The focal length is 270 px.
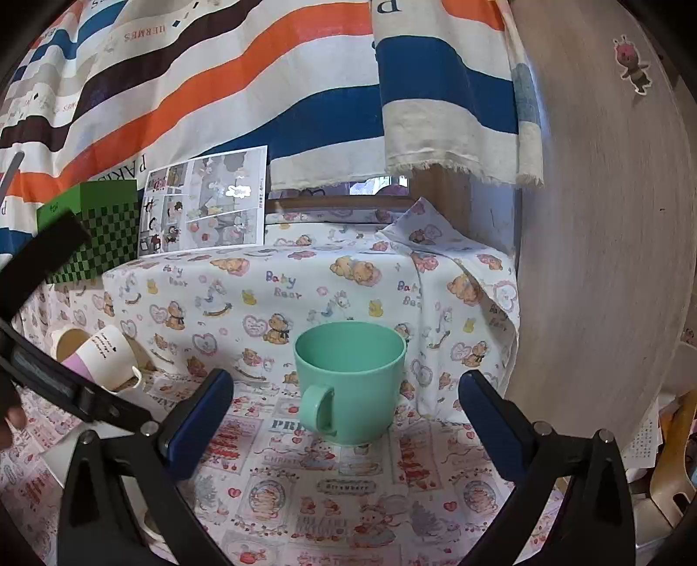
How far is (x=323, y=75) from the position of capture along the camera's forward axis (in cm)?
21.9

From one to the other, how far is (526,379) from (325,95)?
36.8 centimetres

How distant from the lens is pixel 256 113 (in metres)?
0.312

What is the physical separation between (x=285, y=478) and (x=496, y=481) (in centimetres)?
17.2

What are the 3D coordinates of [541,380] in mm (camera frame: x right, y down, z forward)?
(187, 84, 197)

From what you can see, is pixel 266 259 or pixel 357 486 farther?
pixel 266 259

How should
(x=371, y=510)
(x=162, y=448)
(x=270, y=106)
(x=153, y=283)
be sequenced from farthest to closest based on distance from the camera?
(x=270, y=106) → (x=153, y=283) → (x=371, y=510) → (x=162, y=448)

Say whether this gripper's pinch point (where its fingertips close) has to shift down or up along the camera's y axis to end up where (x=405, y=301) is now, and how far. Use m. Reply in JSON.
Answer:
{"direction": "up", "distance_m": 0.028}

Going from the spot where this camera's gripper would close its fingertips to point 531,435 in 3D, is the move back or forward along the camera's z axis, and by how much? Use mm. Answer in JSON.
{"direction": "back", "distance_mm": 71}

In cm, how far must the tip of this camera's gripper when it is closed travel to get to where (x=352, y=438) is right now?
10.7

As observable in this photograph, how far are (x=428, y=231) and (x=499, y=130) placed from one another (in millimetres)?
178

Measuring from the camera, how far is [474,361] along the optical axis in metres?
0.294

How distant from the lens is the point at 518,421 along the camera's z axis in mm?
65

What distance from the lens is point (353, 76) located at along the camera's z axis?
218 millimetres

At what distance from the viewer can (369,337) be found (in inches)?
9.87

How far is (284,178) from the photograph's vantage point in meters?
0.318

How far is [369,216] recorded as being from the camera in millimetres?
369

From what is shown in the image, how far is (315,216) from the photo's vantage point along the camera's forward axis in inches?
14.20

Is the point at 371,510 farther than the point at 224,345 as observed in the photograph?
No

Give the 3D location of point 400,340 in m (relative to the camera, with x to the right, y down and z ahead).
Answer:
(0.045, 0.039, 0.219)

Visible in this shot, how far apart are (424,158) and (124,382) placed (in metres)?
0.412

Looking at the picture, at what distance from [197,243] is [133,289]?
118 millimetres

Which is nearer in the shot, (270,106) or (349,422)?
(349,422)

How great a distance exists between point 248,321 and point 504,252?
0.302m

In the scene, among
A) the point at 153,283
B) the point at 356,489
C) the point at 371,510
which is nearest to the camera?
the point at 371,510

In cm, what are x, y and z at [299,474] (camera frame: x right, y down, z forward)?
(-3.7, 14.3, 17.4)

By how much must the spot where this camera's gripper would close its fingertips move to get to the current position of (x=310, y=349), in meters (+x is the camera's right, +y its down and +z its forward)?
(-0.033, 0.014, 0.107)
